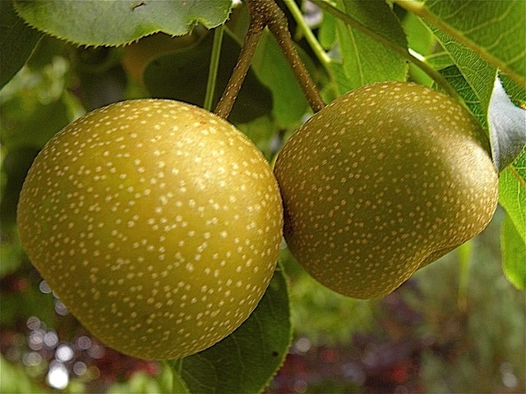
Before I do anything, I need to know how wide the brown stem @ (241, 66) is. ~0.4 cm
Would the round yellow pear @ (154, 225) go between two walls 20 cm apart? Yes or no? Yes
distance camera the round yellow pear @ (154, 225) ~28.4 cm
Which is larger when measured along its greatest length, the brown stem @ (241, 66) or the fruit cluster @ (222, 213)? The fruit cluster
